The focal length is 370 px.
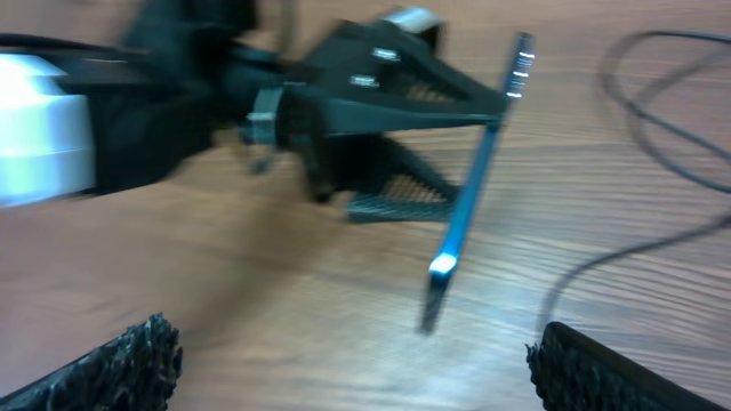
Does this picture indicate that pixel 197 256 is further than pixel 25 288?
No

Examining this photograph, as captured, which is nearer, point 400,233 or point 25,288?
point 400,233

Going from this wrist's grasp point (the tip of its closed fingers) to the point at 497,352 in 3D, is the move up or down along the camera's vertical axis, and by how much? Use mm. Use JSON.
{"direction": "down", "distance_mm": 97}

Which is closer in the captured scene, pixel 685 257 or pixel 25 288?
pixel 685 257

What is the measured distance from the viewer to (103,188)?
0.178 m

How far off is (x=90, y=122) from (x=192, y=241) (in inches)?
12.38

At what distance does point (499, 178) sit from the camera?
0.397m

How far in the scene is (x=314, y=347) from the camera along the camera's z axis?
365 millimetres

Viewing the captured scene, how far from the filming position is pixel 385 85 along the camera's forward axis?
170 mm

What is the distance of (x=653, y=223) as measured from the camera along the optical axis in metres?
0.343

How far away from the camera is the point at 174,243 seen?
18.01 inches

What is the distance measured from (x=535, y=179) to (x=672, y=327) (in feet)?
0.559

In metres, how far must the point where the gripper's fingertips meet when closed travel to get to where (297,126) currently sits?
0.117

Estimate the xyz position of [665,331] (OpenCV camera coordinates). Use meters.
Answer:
(0.253, 0.106, 0.306)

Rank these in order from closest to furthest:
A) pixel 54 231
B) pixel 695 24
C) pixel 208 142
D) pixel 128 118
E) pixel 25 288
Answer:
1. pixel 128 118
2. pixel 208 142
3. pixel 695 24
4. pixel 25 288
5. pixel 54 231

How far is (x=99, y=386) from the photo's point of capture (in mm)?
66

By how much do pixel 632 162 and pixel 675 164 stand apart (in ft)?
0.121

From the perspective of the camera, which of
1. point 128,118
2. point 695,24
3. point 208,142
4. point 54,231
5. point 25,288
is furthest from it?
point 54,231

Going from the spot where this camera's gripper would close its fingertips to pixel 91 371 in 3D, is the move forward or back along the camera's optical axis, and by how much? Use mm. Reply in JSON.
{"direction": "back", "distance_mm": 28}

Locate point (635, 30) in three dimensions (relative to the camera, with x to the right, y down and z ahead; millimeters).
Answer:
(326, -208, 437)

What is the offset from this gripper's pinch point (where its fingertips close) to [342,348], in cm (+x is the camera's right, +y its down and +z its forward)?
(-1.9, 10.5, 26.4)

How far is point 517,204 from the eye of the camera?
38.0 cm

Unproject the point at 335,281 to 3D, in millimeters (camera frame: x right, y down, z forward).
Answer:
(-28, 81, 389)

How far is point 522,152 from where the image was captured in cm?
40.4

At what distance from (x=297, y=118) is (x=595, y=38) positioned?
1.455 feet

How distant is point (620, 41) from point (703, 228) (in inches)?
9.41

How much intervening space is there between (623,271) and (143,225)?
1.781 ft
